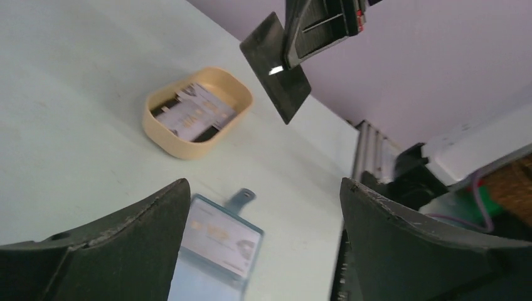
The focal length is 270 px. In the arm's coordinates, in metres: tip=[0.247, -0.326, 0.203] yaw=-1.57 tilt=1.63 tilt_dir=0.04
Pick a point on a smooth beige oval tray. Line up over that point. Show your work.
Smooth beige oval tray: at (213, 78)
Spot straight below the gripper: (177, 285)
Offset right in the image ≈ -0.021 m, after correcting for the viewing angle (in raw pixels, the point is right of the landing spot)
Offset up in the image ≈ 0.326 m
Image right, in the arm's axes = (cos(yaw), sin(yaw)) = (cos(-1.57), sin(-1.57)) = (0.001, -1.000)
Image up, in the arm's axes = (-sin(yaw), cos(yaw)) = (1.000, 0.001)
Move = offset right × image right + offset up × image up = -0.021 × (0.001, -1.000) + 0.326 × (1.000, 0.001) = (0.326, 0.021) m
New position = tip + move = (0.247, -0.326) + (0.326, 0.021) = (0.573, -0.305) m
Distance to move = √(0.326² + 0.021²) = 0.327 m
Already lined up (within 0.02 m)? 0.327 ≥ 0.02, so no
